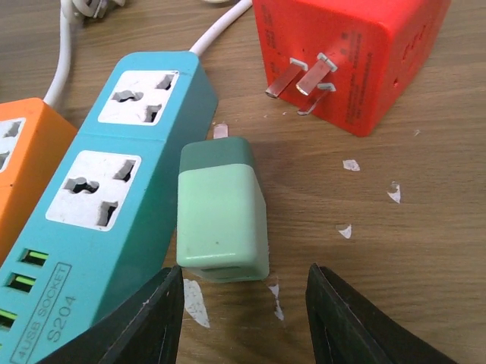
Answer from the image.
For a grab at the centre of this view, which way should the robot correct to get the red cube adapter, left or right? Right
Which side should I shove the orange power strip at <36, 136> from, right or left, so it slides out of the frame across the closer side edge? Right
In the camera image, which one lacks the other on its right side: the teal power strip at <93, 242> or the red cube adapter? The red cube adapter
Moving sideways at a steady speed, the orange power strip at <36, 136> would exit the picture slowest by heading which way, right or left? Right
